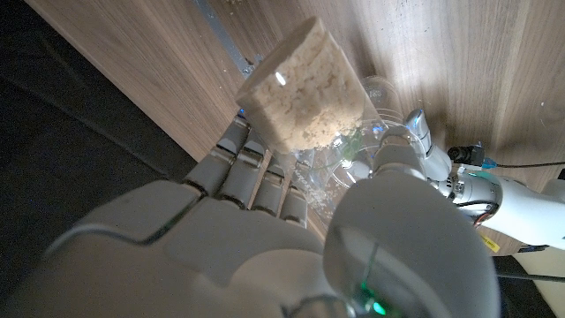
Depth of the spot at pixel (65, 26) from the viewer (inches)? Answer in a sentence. Along the camera's viewing axis, the spot at pixel (65, 26) is 13.0 inches out.
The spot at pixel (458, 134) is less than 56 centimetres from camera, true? yes
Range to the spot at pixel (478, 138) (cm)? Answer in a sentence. Looking through the camera, the spot at pixel (478, 138) is about 36.6 centimetres away.
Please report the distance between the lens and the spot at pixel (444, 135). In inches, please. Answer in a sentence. The camera is separated from the spot at pixel (444, 135) by 14.7 inches.
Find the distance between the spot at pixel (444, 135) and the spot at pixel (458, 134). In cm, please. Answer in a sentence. The distance from the spot at pixel (444, 135) to the spot at pixel (458, 134) is 2.2 centimetres.
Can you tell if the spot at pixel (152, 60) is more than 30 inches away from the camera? no
